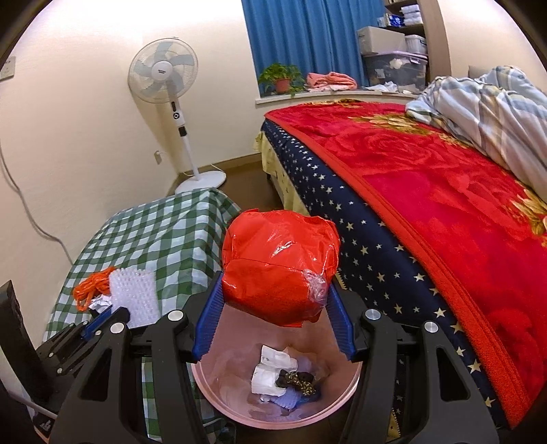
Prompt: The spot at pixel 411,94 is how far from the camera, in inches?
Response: It's about 54.3 in away.

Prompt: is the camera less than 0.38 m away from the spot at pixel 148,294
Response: yes

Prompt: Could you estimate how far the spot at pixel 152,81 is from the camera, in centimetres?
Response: Somewhere near 85.4 cm.

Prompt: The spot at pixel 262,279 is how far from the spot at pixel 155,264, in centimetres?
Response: Straight line: 36.2 cm.

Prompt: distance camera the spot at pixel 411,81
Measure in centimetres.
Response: 135.4 cm.

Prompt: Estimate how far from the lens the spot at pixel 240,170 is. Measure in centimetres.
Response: 156.8 cm or so.

